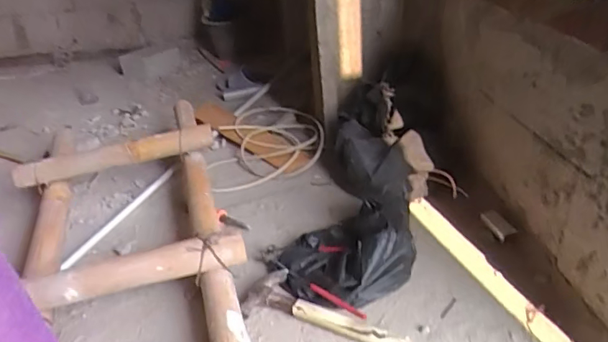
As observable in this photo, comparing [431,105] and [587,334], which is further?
[431,105]

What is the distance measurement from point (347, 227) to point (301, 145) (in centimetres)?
37.8

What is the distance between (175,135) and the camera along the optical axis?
1119 mm

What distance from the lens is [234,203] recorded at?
109.5cm

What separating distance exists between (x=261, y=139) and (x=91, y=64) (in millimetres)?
1210

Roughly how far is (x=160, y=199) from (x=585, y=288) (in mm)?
884

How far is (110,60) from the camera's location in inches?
81.48

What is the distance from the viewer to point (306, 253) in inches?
34.66

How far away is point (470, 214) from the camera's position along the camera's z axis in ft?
3.087

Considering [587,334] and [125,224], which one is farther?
[125,224]

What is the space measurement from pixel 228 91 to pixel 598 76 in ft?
4.019

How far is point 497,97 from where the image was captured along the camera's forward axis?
0.871m

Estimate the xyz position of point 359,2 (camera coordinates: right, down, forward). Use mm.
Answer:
(115, -353, 1008)

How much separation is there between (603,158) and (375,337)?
399mm

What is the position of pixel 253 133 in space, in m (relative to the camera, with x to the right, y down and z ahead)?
(-0.135, -0.102, 1.306)

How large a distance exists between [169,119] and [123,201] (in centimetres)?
44.6

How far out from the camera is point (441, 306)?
0.782 meters

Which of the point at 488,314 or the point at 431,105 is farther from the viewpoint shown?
the point at 431,105

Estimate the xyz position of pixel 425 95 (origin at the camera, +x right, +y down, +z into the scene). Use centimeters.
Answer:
(25.6, -15.9, 101.5)

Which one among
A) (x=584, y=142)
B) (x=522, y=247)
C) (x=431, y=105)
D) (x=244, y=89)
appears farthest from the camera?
(x=244, y=89)

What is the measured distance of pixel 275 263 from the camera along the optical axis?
0.889 meters

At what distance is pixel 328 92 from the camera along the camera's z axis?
46.16 inches

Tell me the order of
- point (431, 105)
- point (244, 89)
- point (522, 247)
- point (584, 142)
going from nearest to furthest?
point (584, 142), point (522, 247), point (431, 105), point (244, 89)
